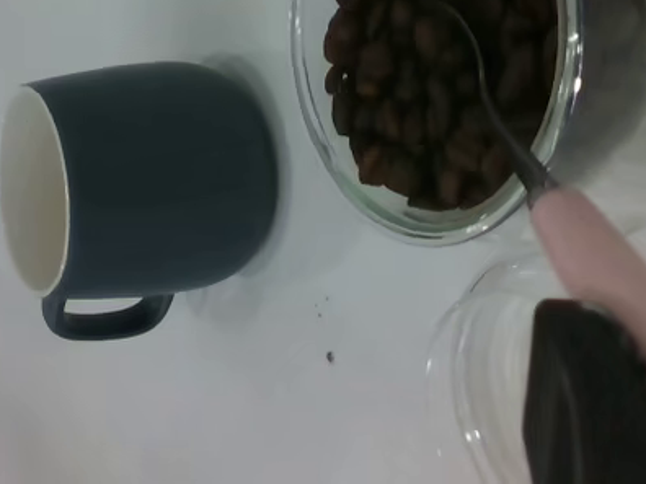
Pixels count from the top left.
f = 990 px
In terms of distance to the camera, which is greater: the cup lid or the coffee cup at (438, 28)?

the cup lid

What gripper opening do I need for the grey cup at (146, 176)?

0.112 metres

In terms of depth, which comes first from the camera: the grey cup at (146, 176) or the pink spoon?

the pink spoon

